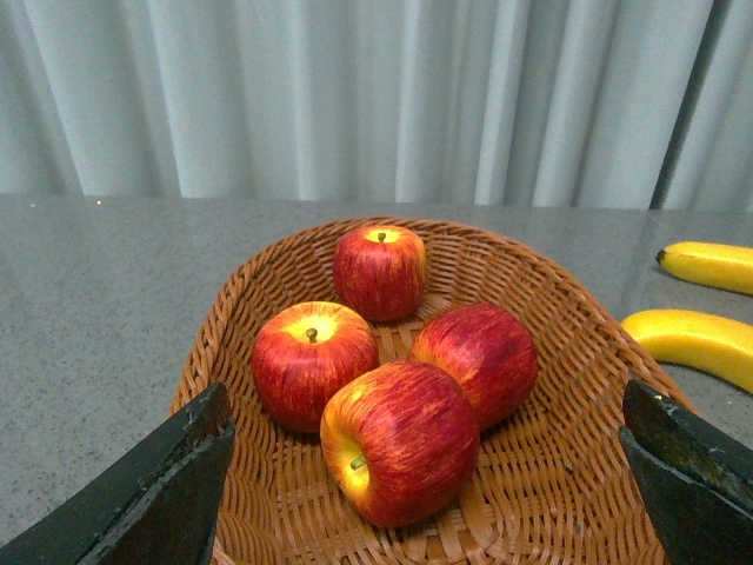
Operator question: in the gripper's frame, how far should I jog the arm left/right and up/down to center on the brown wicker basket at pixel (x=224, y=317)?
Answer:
3.9 inches to the left; 3.3 inches down
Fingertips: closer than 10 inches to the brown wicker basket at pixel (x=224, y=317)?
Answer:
yep
